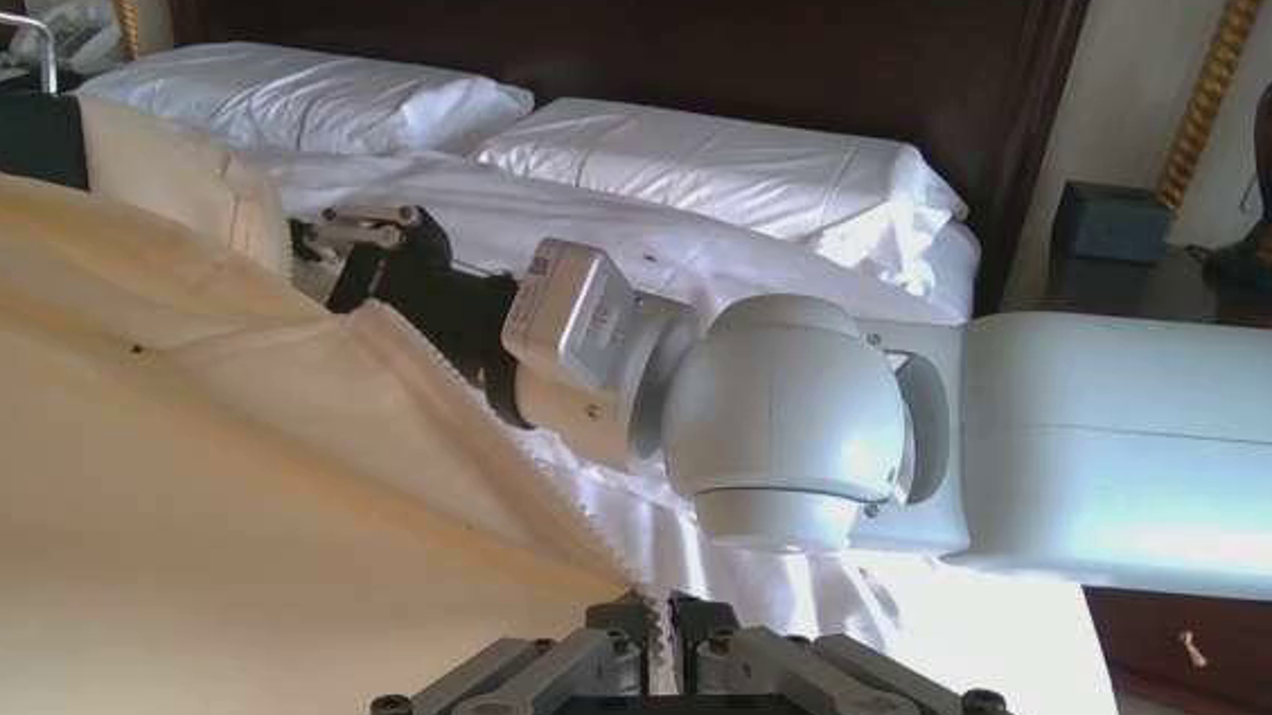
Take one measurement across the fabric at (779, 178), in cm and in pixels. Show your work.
True span ≈ 69.7 cm
Endpoints: (542, 109), (942, 227)
Apparent span = √((942 − 542)² + (227 − 109)²) = 417 px
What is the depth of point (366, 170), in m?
1.177
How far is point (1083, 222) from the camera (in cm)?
127.7
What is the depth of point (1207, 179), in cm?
141.4
